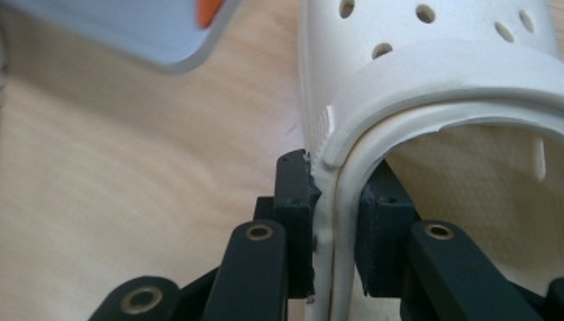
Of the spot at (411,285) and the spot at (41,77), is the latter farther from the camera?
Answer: yes
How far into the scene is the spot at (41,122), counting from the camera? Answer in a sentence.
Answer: The depth is 22.8 cm.
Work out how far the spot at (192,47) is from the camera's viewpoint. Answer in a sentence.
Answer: I'd estimate 20.8 cm.
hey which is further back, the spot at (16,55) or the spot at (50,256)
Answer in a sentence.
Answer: The spot at (16,55) is deeper.
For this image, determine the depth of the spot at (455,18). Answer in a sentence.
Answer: It's about 9.5 cm away.
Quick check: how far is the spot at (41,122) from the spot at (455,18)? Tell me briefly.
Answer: 24.6 cm or so.
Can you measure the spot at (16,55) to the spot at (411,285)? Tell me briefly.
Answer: Roughly 29.4 cm in a straight line.
